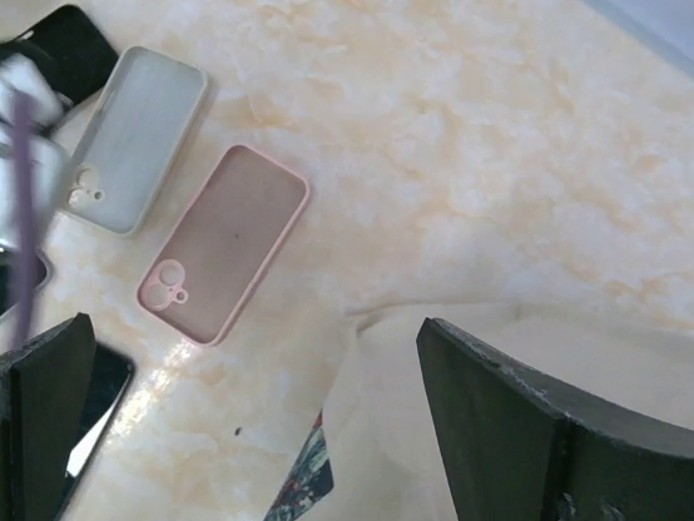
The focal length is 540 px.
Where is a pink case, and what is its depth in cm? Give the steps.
Location: (246, 207)
Edge pixels: (172, 326), (274, 162)
Size in the image = √((274 - 172)² + (326 - 162)²) = 193 px
True size ≈ 15.1 cm
Distance from the camera = focal length × true size / size in the image = 540 × 15.1 / 193 = 42.2 cm
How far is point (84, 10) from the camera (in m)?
0.459
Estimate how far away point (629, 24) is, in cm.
44.1
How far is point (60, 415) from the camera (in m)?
0.122
